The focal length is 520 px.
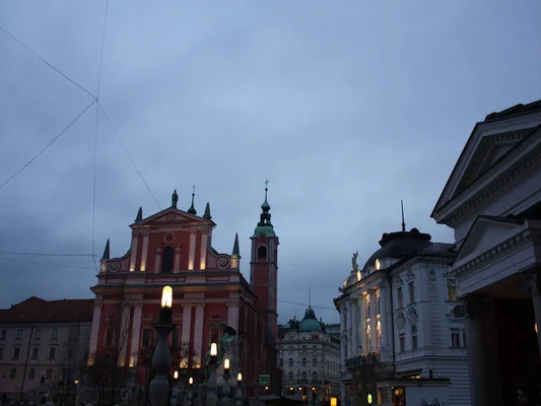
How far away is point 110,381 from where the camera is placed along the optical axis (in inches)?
1896

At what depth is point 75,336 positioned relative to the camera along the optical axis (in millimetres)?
60563

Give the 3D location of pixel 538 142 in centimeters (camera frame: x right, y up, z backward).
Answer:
(696, 157, -1350)

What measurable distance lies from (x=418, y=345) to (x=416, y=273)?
17.0ft

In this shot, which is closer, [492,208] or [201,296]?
[492,208]

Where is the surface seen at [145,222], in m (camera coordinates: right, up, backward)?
(-13.89, -2.21, -57.95)

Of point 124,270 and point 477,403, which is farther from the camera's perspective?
point 124,270

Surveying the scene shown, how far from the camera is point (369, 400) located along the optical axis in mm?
36354

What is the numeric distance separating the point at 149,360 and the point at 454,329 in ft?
98.2

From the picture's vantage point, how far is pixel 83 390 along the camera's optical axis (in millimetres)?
47860

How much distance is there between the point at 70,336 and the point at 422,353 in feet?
136

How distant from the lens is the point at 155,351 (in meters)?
10.5

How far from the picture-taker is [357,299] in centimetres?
4960

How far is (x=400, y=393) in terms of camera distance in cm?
3074

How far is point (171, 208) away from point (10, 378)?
2783 cm

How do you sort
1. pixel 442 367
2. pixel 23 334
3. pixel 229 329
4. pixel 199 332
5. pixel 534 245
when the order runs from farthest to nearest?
pixel 23 334 → pixel 199 332 → pixel 442 367 → pixel 229 329 → pixel 534 245

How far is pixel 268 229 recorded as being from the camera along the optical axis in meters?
72.4

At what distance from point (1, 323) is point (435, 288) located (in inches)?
2096

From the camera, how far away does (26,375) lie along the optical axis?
2394 inches

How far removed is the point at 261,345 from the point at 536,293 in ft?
196

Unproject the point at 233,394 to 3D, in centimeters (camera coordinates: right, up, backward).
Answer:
(-177, -927, -2522)

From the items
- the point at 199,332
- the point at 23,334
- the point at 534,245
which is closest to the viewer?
the point at 534,245

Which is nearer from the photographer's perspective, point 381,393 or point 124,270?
point 381,393
